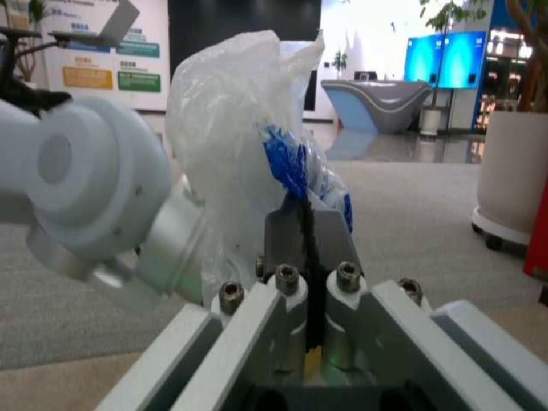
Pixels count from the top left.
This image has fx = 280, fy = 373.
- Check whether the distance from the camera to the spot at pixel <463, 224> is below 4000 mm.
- yes
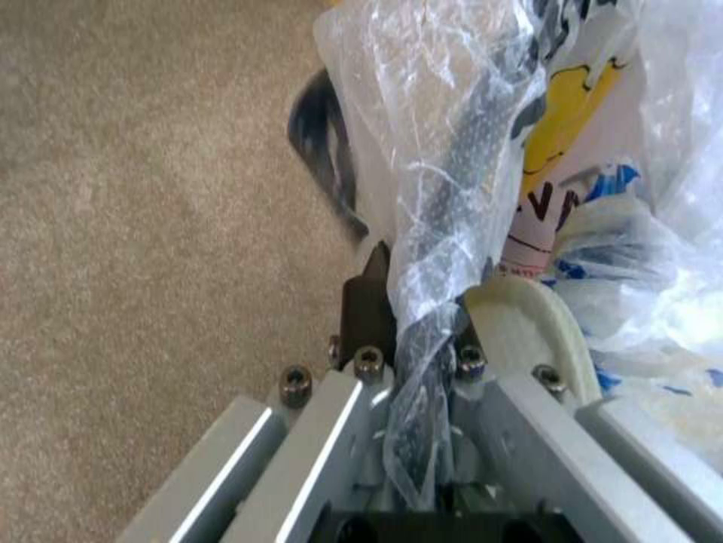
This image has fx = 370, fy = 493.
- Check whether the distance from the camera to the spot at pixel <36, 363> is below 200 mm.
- no
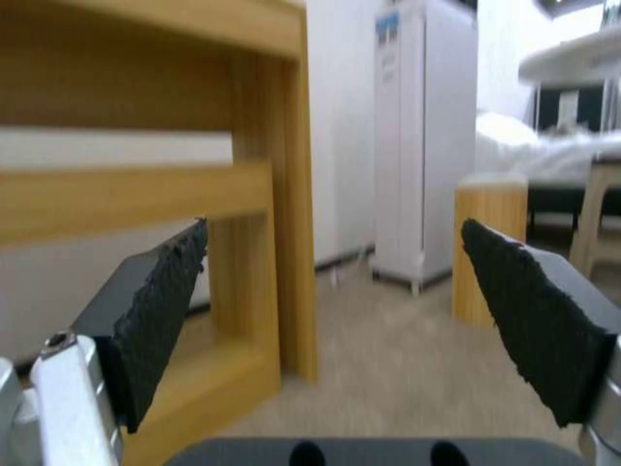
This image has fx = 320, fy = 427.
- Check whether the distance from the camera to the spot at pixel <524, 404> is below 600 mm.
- no
